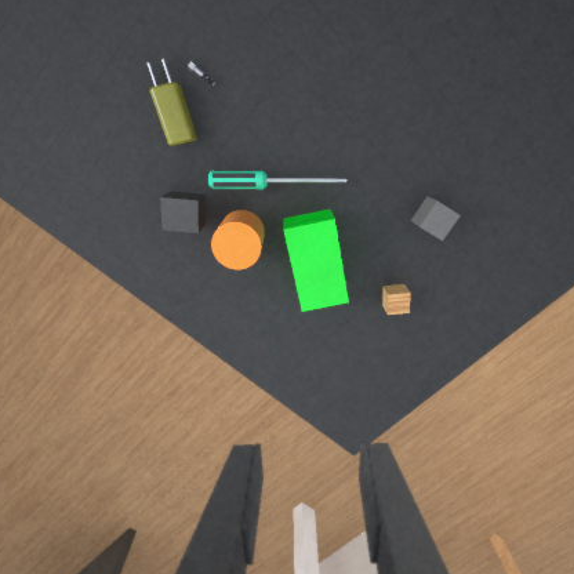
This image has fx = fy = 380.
(1) camera to the plug at (171, 109) distance pls
A rough figure will do.
Solution: 34cm.
(2) The point at (97, 406) — depth? A rough figure will do.
Solution: 155cm.
(3) How far does the cylinder at (238, 240) sit from the cube at (435, 218)? A rough figure will do.
Solution: 19cm.
(4) Let me know the depth of the block at (316, 260). A rough figure will do.
Solution: 36cm.
(5) What's the camera's distance to the cube at (435, 218)? A rough figure will do.
Solution: 37cm.
